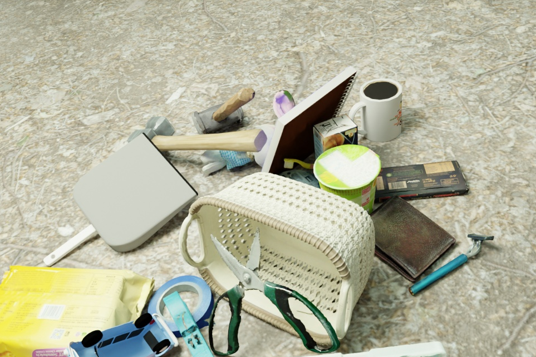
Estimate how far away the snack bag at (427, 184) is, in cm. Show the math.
Edges: (375, 185), (463, 176)
Real size ≈ 14.6 cm
Size in pixels = √((463 − 375)² + (185 − 176)²) = 88 px
Focal length ≈ 510 px
Depth = focal length × real size ÷ size in pixels = 510 × 14.6 ÷ 88 = 84.6 cm
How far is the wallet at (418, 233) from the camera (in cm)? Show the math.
Edges: (371, 213), (435, 261)
Real size ≈ 11.7 cm
Size in pixels = √((435 − 371)² + (261 − 213)²) = 80 px
Depth = focal length × real size ÷ size in pixels = 510 × 11.7 ÷ 80 = 74.6 cm
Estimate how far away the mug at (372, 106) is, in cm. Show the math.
Edges: (376, 78), (376, 142)
Real size ≈ 11.5 cm
Size in pixels = 142 − 78 = 64 px
Depth = focal length × real size ÷ size in pixels = 510 × 11.5 ÷ 64 = 91.6 cm
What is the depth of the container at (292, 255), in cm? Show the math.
Edges: (188, 211), (366, 283)
Real size ≈ 25.5 cm
Size in pixels = √((366 − 188)² + (283 − 211)²) = 192 px
Depth = focal length × real size ÷ size in pixels = 510 × 25.5 ÷ 192 = 67.7 cm
